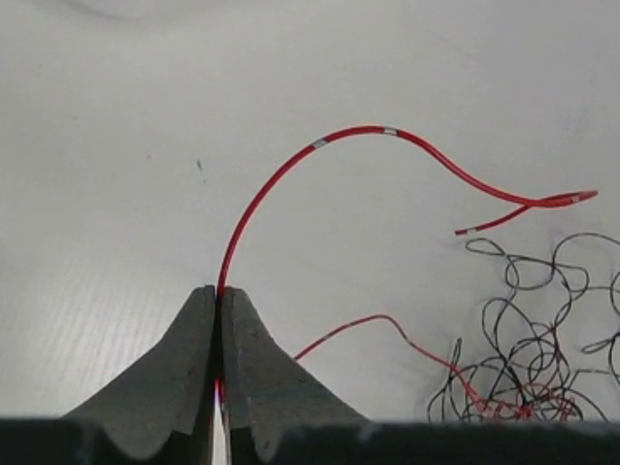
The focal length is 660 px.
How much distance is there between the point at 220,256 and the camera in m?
0.42

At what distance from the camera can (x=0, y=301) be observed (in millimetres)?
357

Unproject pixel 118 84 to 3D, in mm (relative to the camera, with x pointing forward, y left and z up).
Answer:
(398, 122, 93)

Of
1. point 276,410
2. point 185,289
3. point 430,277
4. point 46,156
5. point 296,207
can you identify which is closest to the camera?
point 276,410

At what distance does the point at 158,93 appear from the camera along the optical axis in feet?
1.35

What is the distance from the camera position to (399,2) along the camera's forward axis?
507 millimetres

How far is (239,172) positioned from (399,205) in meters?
0.13

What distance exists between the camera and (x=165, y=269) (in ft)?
1.33

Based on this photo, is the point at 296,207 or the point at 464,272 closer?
the point at 296,207

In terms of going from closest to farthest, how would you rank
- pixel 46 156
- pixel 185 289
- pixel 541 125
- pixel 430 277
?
pixel 46 156
pixel 185 289
pixel 430 277
pixel 541 125

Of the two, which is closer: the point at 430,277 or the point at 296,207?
the point at 296,207

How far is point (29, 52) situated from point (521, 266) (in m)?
0.40

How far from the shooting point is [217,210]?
424 mm

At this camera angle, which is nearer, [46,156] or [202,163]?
[46,156]

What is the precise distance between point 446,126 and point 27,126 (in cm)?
30.9

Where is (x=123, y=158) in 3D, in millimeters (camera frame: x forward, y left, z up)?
(397, 119, 46)

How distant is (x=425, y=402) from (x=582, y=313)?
170 millimetres

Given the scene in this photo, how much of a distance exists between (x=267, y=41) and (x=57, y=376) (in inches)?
10.30

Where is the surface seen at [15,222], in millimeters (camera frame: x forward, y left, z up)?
(363, 174, 6)

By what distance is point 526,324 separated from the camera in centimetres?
54.1

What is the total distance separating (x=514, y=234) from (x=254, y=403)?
49.2 cm

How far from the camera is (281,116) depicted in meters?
0.45

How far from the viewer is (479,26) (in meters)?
0.54
